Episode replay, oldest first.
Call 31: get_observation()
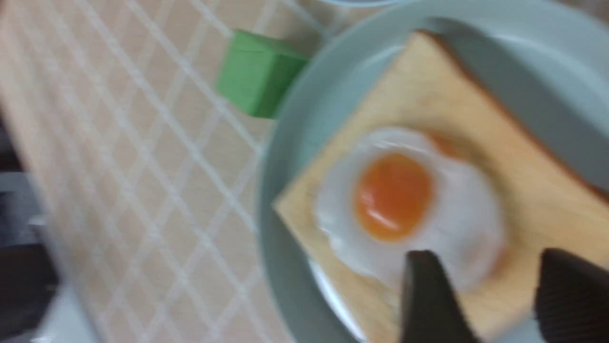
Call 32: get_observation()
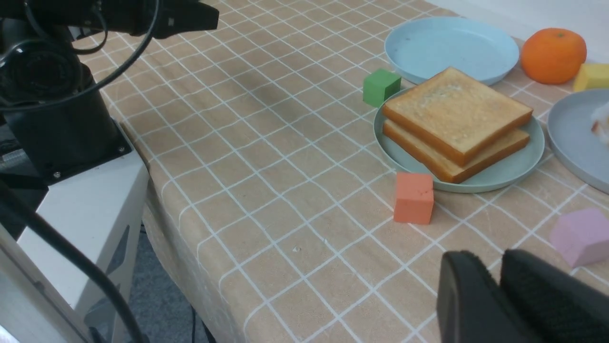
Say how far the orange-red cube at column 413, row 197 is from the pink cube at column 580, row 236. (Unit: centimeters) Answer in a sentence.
The estimated distance from the pink cube at column 580, row 236 to the orange-red cube at column 413, row 197 is 14.0 cm.
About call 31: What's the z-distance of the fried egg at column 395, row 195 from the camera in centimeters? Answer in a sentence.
The depth of the fried egg at column 395, row 195 is 18.1 cm.
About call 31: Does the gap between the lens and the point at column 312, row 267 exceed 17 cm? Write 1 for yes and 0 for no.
1
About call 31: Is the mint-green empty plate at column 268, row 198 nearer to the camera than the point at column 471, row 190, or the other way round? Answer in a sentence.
When the point at column 471, row 190 and the mint-green empty plate at column 268, row 198 are compared by distance to the camera, the closer is the point at column 471, row 190.
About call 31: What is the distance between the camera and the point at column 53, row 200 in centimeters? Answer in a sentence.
The camera is separated from the point at column 53, row 200 by 44.7 cm.
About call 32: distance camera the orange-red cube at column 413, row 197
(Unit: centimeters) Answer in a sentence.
The distance from the camera to the orange-red cube at column 413, row 197 is 40.4 cm.
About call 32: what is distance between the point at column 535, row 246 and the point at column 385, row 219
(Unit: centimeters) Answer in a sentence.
The distance from the point at column 535, row 246 to the point at column 385, row 219 is 13.9 cm.
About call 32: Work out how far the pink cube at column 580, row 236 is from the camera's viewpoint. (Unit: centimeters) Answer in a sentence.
The distance between the lens and the pink cube at column 580, row 236 is 36.5 cm.
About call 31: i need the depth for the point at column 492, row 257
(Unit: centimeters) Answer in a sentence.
The distance between the camera and the point at column 492, row 257 comes out to 16.6 cm.
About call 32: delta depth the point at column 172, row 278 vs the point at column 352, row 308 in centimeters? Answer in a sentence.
The range offset of the point at column 172, row 278 beyond the point at column 352, row 308 is 19.1 cm.
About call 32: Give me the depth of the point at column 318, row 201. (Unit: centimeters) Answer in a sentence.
Measured from the camera, the point at column 318, row 201 is 45.1 cm away.
